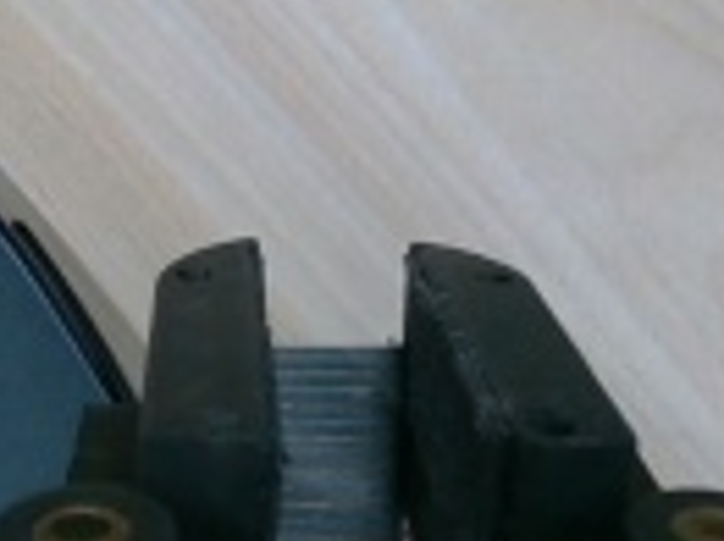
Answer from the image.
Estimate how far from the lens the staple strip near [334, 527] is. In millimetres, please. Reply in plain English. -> The distance between the lens and the staple strip near [334, 527] is 102mm.
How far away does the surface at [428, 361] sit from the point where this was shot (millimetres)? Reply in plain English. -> The distance between the lens and the surface at [428, 361] is 95mm.
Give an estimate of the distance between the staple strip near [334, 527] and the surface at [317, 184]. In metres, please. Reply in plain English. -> Measured in 3D, the distance from the staple strip near [334, 527] to the surface at [317, 184] is 0.094m.
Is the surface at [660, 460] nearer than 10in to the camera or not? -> Yes.
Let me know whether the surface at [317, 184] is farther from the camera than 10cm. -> Yes.
